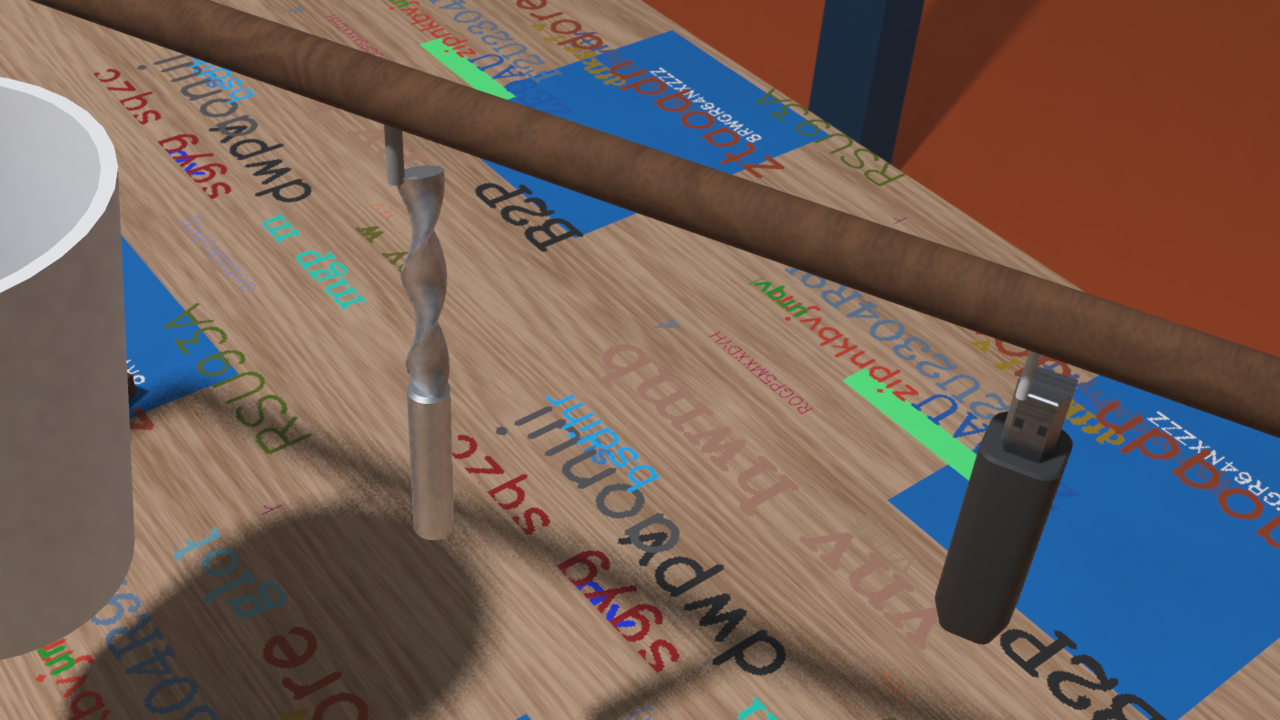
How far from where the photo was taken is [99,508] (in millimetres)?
305

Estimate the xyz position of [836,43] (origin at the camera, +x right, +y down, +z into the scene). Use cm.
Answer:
(23.6, -38.1, 179.2)

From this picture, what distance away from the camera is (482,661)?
1.359 ft

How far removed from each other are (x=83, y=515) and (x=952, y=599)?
0.173 metres

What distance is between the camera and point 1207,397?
0.652 ft

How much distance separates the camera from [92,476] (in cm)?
29.7

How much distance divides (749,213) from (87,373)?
13.6 cm

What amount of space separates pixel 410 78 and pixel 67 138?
9.4 cm

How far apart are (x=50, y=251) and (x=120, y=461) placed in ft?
0.216

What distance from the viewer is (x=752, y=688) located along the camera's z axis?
1.355 ft

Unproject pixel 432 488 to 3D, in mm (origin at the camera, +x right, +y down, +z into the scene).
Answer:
(-42, 26, 300)

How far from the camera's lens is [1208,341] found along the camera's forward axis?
0.200 metres

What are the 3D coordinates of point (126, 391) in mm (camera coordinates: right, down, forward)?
(-106, 7, 308)

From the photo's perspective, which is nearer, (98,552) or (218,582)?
(98,552)

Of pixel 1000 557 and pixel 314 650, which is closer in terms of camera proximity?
pixel 1000 557

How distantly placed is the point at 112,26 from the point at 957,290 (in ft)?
0.503

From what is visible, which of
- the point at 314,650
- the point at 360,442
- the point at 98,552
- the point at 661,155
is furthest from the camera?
the point at 360,442

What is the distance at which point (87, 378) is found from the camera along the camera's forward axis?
0.280m

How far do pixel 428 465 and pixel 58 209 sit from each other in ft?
0.308

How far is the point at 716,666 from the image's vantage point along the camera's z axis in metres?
0.418

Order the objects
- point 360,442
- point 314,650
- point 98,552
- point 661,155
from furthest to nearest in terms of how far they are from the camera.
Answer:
point 360,442 > point 314,650 > point 98,552 > point 661,155

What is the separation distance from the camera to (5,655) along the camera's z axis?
31.2 centimetres
